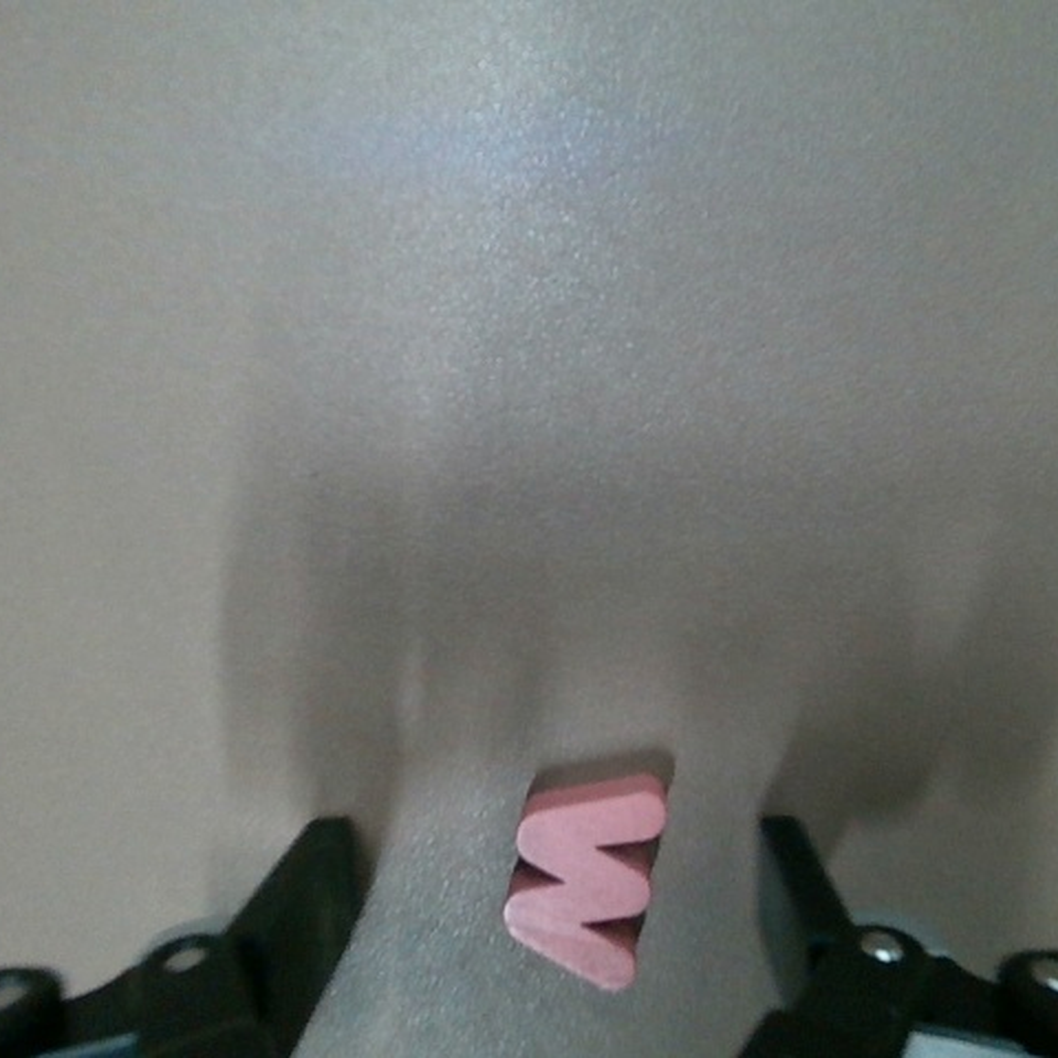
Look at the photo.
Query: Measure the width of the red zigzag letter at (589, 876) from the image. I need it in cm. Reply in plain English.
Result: In reality, the red zigzag letter at (589, 876) is 2.0 centimetres wide.
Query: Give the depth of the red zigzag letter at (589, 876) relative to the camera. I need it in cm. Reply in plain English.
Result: From the lens, the red zigzag letter at (589, 876) is about 14.1 centimetres away.
